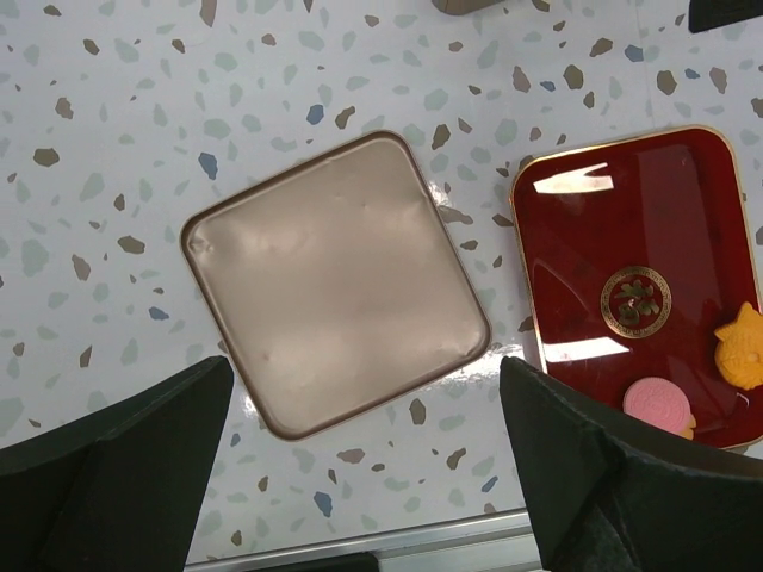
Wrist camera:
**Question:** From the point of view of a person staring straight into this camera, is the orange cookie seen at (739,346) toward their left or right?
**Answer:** left

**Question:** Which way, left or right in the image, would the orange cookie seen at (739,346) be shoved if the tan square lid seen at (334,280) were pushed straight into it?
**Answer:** right

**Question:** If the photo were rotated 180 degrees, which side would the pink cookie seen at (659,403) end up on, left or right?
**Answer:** left

